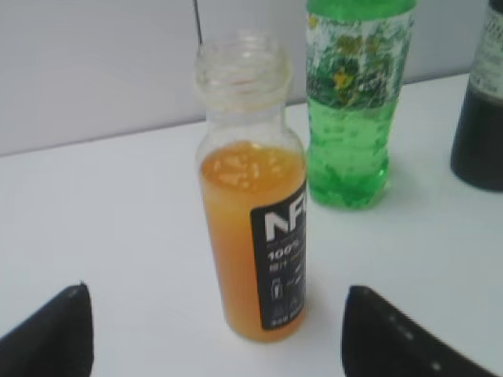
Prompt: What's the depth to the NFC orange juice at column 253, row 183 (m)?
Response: 0.212 m.

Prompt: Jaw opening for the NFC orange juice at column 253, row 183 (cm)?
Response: 4.9 cm.

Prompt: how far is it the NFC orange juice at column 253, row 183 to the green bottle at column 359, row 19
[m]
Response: 0.132 m.

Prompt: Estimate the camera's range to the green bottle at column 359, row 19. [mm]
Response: 273 mm.

